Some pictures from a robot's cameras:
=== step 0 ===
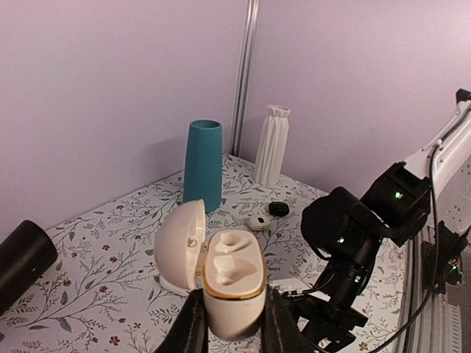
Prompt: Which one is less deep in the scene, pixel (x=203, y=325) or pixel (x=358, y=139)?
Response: Pixel (x=203, y=325)

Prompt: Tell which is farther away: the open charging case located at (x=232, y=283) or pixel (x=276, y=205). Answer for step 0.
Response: Pixel (x=276, y=205)

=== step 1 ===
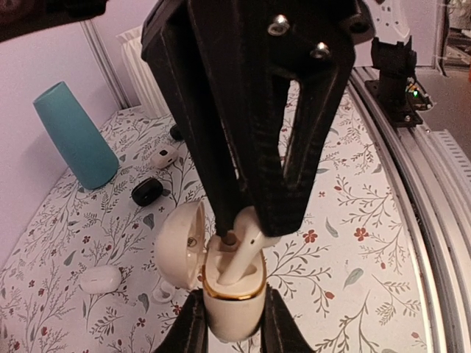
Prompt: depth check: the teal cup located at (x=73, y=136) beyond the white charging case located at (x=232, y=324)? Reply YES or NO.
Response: YES

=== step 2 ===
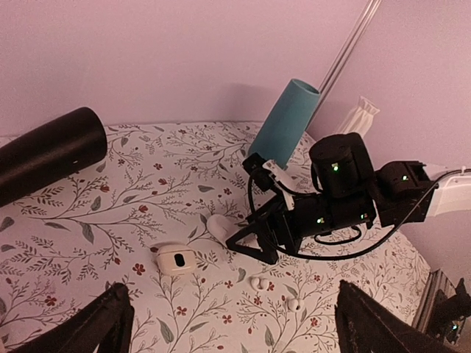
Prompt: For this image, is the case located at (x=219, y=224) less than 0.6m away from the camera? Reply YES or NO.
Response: YES

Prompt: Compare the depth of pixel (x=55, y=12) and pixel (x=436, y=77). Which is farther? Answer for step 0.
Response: Pixel (x=436, y=77)

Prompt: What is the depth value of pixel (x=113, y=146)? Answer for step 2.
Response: 0.451m

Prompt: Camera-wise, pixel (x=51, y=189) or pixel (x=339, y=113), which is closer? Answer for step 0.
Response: Pixel (x=51, y=189)

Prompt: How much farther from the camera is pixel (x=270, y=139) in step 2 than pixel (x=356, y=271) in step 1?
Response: 0.305m

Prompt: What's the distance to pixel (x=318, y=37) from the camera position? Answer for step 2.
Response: 0.648m

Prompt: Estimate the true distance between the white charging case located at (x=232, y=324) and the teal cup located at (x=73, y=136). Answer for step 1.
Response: 0.445m

